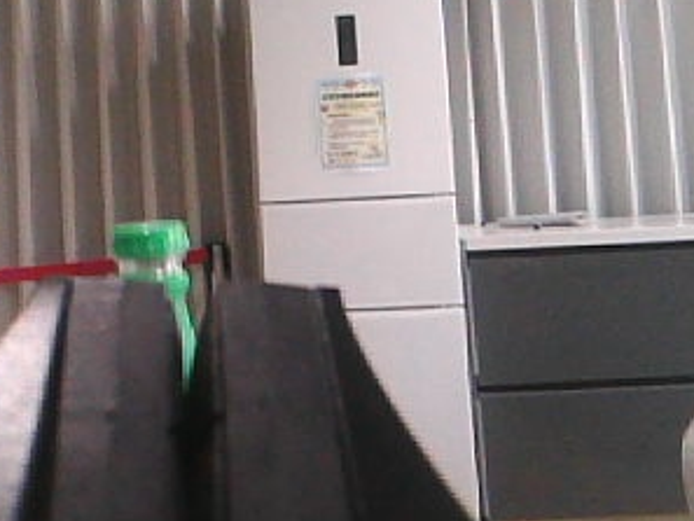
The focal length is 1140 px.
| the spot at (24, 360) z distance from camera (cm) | 9.3 |
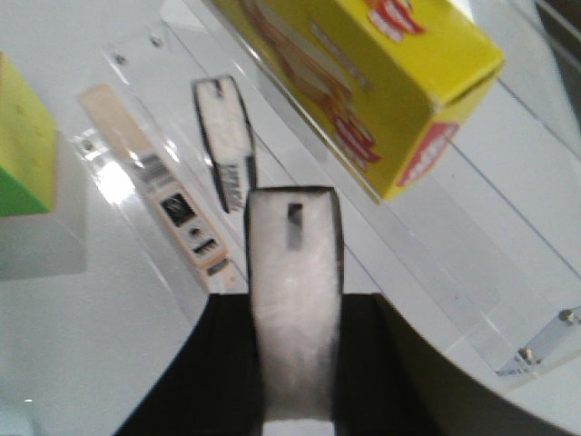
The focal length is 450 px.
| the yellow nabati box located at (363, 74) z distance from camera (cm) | 18.7 |
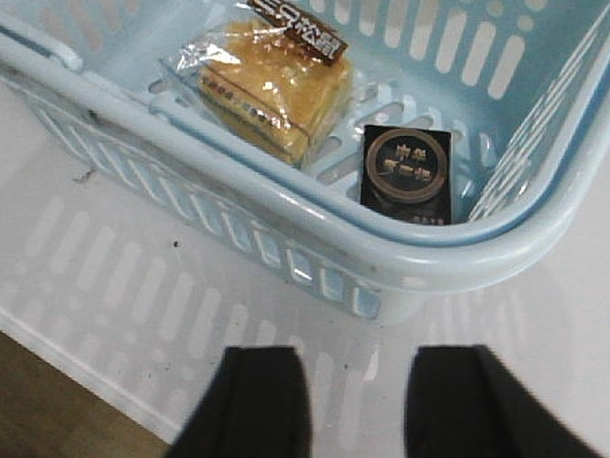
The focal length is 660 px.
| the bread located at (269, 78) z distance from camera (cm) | 39.9 |
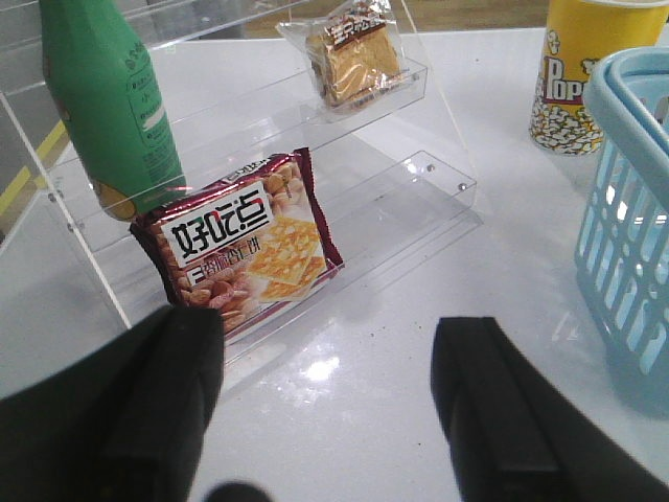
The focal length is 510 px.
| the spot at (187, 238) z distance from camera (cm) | 35.8 |
